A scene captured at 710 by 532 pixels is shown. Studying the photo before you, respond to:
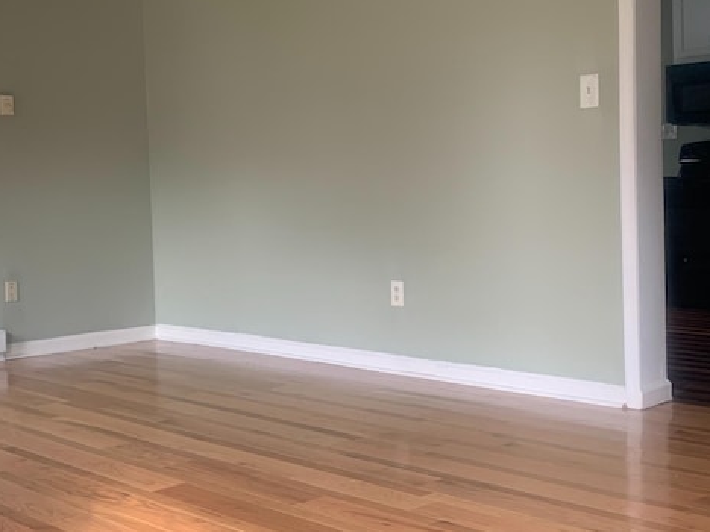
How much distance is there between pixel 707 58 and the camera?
6.62 metres

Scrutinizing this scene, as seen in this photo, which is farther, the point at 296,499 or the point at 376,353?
the point at 376,353

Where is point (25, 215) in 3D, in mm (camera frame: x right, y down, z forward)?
(-1648, -250, 4824)

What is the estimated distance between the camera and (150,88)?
206 inches

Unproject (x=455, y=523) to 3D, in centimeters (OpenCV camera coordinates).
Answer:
(23, 60, 229)

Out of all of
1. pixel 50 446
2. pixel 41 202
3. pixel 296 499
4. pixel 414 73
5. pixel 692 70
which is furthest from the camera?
pixel 692 70

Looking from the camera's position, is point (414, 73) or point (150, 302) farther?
point (150, 302)

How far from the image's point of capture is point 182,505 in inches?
97.0

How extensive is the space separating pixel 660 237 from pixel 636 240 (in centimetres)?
16

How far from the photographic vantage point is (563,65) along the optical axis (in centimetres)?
352

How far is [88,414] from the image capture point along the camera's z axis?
3.54m

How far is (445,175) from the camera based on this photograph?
3931 millimetres

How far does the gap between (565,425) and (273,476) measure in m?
1.05

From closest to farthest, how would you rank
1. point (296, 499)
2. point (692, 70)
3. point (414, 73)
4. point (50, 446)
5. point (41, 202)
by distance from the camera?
point (296, 499) < point (50, 446) < point (414, 73) < point (41, 202) < point (692, 70)

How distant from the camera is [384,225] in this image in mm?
4178

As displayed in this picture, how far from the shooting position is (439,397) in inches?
145

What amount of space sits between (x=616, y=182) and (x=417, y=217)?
0.91 m

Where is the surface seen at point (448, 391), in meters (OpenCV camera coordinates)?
(0.36, 0.49, 3.78)

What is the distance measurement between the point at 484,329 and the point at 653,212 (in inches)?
31.6

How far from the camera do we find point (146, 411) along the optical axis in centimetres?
357

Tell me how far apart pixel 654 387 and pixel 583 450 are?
0.70 metres

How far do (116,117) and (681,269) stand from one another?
146 inches

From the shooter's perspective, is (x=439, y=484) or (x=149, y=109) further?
(x=149, y=109)
